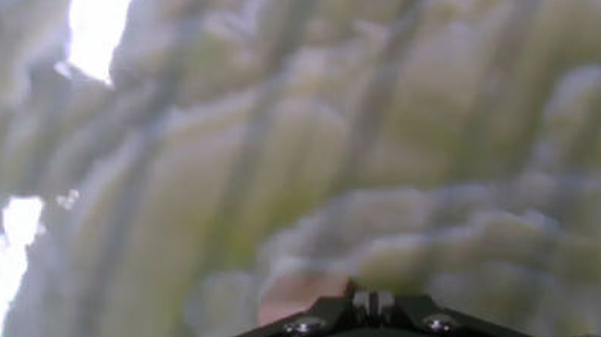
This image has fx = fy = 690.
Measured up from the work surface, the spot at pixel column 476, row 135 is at 0 mm.
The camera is 265 mm above the work surface.
